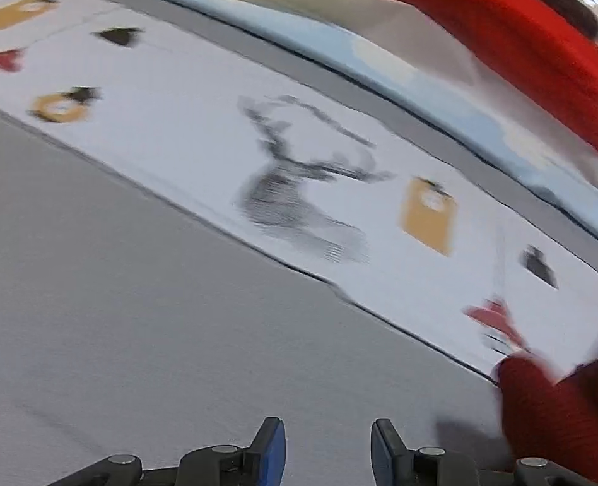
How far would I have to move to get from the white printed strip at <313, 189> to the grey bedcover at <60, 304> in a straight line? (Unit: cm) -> Around 26.7 cm
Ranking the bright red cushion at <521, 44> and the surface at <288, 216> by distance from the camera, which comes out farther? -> The bright red cushion at <521, 44>
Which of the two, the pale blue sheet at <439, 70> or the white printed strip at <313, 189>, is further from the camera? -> The pale blue sheet
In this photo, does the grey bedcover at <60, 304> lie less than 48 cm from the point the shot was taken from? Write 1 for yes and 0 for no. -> 1
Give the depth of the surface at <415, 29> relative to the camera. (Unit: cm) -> Around 74.1 cm
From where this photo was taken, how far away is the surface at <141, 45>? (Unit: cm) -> Around 55.0 cm
